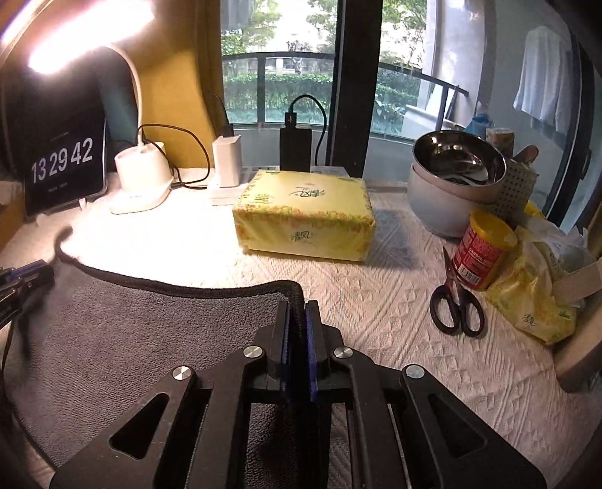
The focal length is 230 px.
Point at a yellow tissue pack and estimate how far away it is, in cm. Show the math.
Position in the image: (304, 214)
Opposite edges: (232, 207), (375, 221)
Size in the image = √((375 − 232)² + (221 − 207)²) = 144 px
Physical size ≈ 11.8 cm
Depth = focal length × physical size ÷ size in the image = 230 × 11.8 ÷ 144 = 18.8 cm
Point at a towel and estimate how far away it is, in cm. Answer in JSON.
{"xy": [131, 338], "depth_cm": 12.8}
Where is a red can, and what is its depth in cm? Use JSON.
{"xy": [481, 249], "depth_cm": 16.2}
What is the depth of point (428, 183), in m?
0.210
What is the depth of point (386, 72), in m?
1.510
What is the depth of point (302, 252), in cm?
20.8
